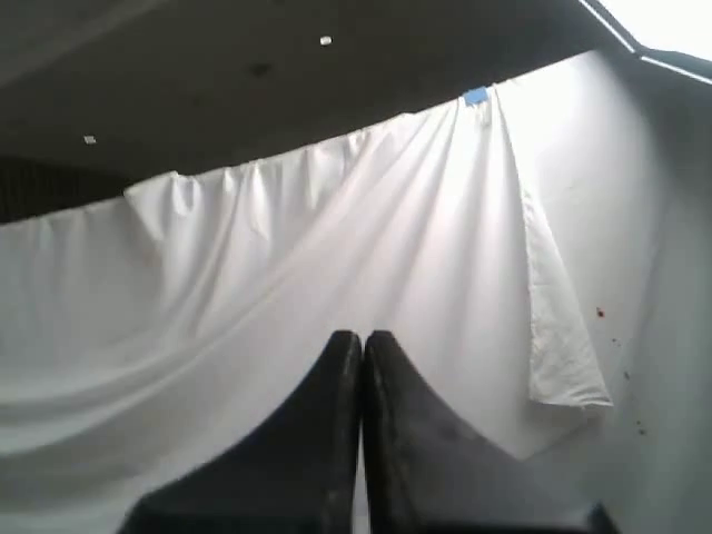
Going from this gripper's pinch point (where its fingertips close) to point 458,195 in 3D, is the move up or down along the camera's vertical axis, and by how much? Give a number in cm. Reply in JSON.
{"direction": "up", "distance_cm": 14.5}

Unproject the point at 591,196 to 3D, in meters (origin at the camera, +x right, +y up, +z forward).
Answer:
(0.497, 0.101, 1.163)

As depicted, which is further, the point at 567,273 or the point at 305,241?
the point at 305,241

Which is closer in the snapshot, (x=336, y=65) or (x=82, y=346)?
(x=82, y=346)

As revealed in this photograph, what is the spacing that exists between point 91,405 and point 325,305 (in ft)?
2.12

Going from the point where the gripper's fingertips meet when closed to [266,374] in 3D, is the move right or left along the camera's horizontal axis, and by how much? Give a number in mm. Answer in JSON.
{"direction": "left", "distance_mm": 216}

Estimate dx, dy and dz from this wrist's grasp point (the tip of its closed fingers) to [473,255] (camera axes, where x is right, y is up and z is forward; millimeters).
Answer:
(258, 9, 1088)

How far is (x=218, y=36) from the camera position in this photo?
3.25 m

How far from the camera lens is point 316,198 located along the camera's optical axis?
4.384 ft

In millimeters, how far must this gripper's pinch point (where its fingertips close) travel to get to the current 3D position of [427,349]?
1140

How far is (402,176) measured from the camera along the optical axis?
1.28 metres

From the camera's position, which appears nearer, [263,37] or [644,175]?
[644,175]

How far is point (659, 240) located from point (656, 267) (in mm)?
54

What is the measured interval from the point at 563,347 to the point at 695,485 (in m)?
0.35

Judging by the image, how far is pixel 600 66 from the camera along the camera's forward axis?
3.851 ft

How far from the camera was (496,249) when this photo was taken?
1.19 meters

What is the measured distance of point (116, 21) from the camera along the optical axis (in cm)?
301.2

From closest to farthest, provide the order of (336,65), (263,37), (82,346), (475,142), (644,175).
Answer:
(644,175) < (475,142) < (82,346) < (263,37) < (336,65)

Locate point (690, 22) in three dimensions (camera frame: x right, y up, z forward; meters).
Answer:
(0.572, 0.379, 0.945)

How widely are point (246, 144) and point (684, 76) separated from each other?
13.348 feet

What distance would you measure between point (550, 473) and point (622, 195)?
59.7 centimetres

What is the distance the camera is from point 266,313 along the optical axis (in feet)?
4.36

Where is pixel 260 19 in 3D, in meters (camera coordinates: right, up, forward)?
(-0.541, 1.282, 3.145)

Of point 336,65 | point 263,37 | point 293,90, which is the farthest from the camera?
point 293,90

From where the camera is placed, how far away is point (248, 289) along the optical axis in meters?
1.35

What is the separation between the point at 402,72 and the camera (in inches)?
141.64

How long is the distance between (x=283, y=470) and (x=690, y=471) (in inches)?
50.40
